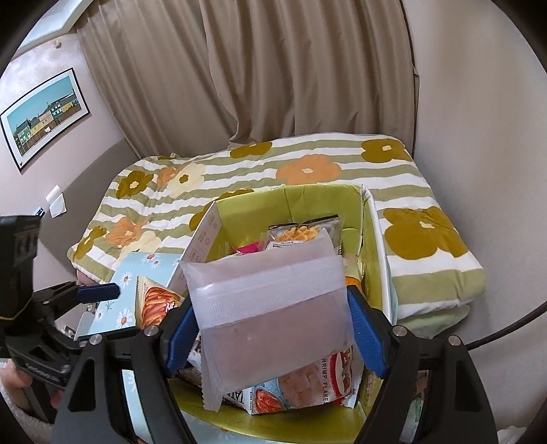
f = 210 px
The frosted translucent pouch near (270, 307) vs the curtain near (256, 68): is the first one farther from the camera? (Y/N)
N
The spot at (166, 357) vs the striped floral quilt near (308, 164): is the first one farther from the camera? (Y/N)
N
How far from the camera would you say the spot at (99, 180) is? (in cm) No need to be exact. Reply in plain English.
Relative to the camera, the spot at (99, 180) sits at a depth of 107 centimetres.
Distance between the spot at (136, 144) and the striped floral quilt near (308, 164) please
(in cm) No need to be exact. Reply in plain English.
The distance separating the spot at (136, 144) and the striped floral quilt near (308, 164) is roughly 143 centimetres.
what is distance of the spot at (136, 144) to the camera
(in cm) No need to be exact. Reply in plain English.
The spot at (136, 144) appears at a camera distance of 135 centimetres.
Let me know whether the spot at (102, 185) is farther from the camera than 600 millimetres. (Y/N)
Y
